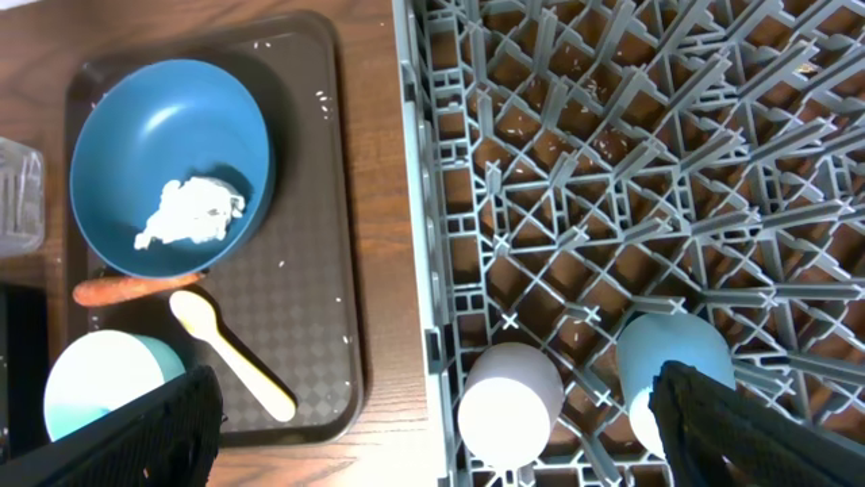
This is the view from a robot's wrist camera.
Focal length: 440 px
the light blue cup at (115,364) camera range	41.1 cm
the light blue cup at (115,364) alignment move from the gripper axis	Left 29.8 cm / down 20.6 cm
